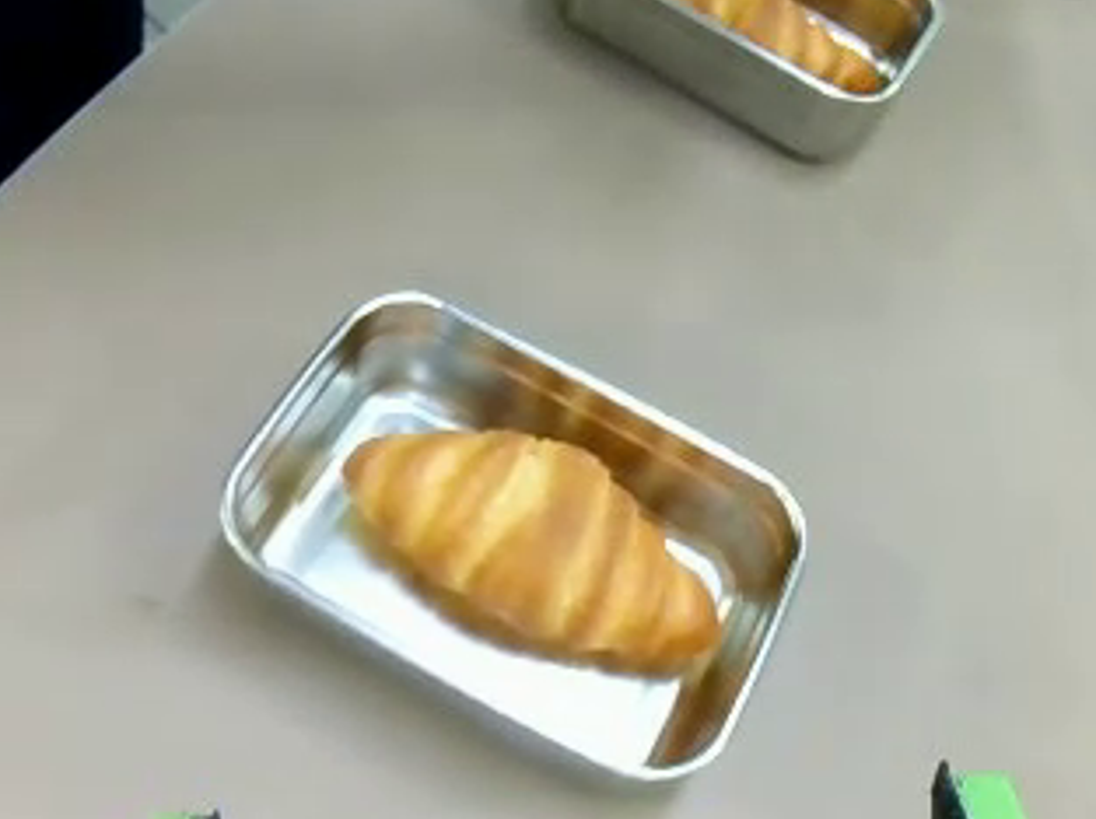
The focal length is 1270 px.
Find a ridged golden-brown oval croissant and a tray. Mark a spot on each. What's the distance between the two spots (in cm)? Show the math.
Ridged golden-brown oval croissant: pixel (519, 530), depth ≈ 43.6 cm
Tray: pixel (407, 362), depth ≈ 48.5 cm
Gap across the image ≈ 7.6 cm
Depth gap = 48.5 - 43.6 = 4.9 cm
Distance = sqrt(gap across the image^2 + depth gap^2) = sqrt(7.6^2 + 4.9^2) = 9.0 cm
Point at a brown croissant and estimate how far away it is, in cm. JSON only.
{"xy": [751, 5], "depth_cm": 61.8}
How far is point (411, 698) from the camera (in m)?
0.45
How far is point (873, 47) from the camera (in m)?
0.65
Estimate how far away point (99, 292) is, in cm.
49.9
